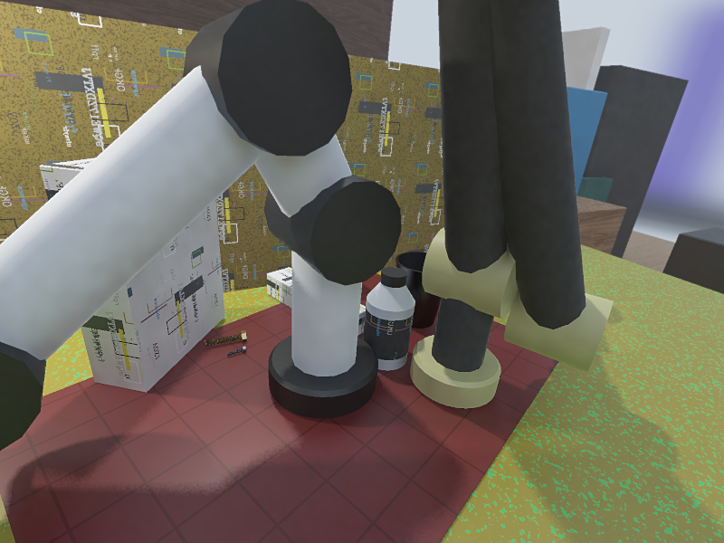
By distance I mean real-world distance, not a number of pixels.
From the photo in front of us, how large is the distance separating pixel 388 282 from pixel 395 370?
0.111 metres

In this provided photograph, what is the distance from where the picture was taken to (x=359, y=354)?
422 mm

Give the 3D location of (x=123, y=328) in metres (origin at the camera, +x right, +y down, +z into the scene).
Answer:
(-0.229, 0.054, 0.363)

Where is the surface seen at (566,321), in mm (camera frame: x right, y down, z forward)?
(193, 48, 359)

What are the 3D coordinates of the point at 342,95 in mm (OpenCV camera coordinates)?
(-14, -122, 263)

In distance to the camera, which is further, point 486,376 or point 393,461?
point 486,376

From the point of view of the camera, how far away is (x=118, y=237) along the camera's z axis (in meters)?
0.242

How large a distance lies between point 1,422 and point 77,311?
8.0cm

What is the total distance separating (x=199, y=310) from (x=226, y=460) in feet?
0.661

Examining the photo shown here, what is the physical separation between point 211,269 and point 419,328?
296mm

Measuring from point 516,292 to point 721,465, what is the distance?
25.1 cm

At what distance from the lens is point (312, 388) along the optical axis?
1.200ft

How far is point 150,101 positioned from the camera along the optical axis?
681mm

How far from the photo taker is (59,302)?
0.793 feet

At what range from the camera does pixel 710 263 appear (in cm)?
125.4

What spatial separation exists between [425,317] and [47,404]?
437 millimetres

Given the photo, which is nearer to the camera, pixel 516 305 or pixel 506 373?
pixel 516 305

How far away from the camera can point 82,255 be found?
0.237 metres

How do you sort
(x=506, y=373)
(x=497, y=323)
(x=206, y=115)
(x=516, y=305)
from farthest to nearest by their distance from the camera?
(x=497, y=323) → (x=506, y=373) → (x=516, y=305) → (x=206, y=115)

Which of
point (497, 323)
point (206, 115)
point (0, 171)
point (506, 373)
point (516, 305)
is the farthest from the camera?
point (0, 171)

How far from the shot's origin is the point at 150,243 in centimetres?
25.9

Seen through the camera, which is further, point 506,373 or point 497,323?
point 497,323

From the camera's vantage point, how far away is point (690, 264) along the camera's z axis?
1.304 meters
